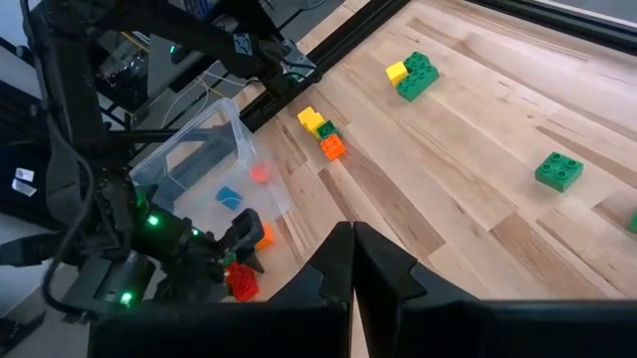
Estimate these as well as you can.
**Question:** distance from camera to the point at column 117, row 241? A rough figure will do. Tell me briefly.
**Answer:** Estimated at 13 inches.

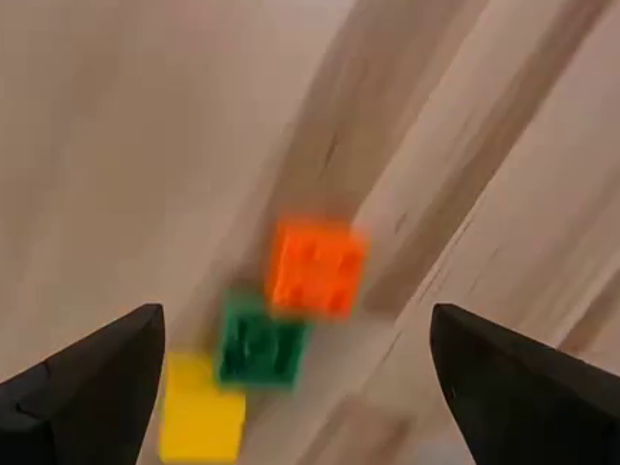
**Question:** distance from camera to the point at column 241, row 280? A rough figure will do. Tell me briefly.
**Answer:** Estimated at 8 inches.

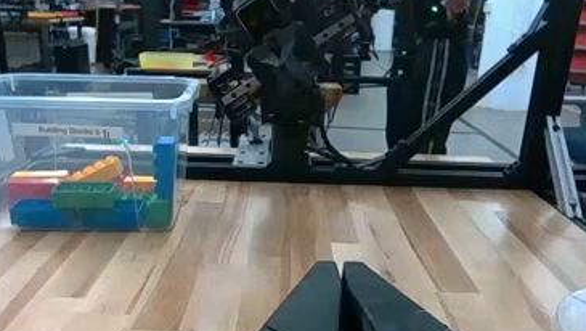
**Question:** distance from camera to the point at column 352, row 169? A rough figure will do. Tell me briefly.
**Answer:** Estimated at 30 inches.

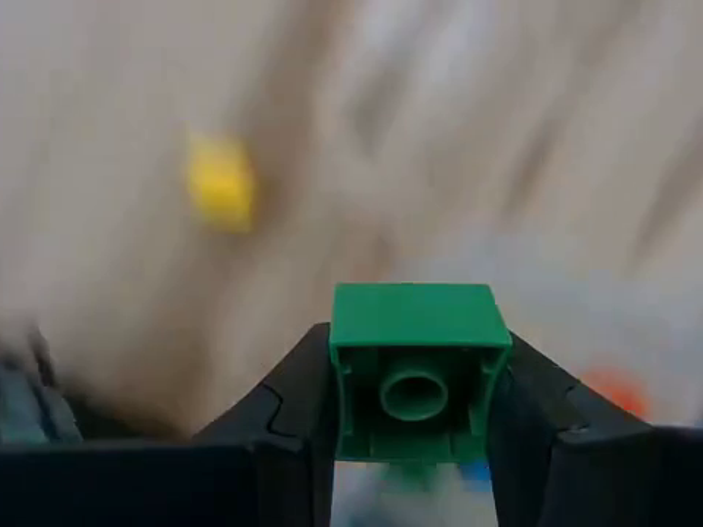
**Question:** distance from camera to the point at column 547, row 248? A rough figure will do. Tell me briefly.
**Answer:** Estimated at 13 inches.

